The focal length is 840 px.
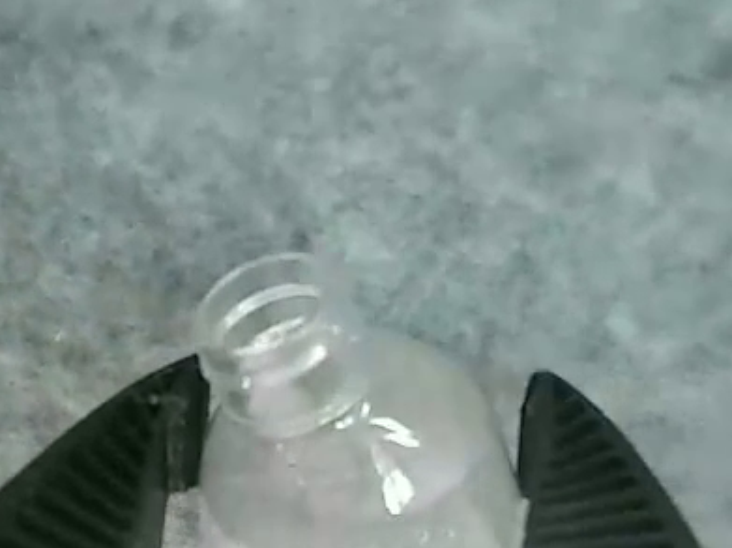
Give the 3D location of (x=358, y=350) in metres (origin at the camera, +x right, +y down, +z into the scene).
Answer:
(-0.001, 0.011, 0.123)

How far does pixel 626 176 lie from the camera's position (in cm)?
11.4

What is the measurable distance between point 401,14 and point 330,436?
0.06 meters

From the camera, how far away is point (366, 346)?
0.404 feet

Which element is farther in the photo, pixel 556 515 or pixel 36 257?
pixel 36 257

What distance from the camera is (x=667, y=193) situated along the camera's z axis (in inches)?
4.52

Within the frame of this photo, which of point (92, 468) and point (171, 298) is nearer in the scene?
point (92, 468)

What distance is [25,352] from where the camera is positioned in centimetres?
14.0

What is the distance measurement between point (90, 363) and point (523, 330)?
0.233 feet

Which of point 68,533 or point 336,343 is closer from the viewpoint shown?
point 68,533

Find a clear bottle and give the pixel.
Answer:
(341, 498)

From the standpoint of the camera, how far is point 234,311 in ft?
0.41

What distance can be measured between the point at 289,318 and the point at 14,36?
0.176 feet

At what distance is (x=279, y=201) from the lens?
0.389 ft

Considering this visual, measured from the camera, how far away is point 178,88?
0.11 metres

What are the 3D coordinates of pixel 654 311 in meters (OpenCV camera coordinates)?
(0.041, 0.005, 0.125)

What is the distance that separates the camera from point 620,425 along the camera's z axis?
0.14m

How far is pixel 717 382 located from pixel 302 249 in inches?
2.58
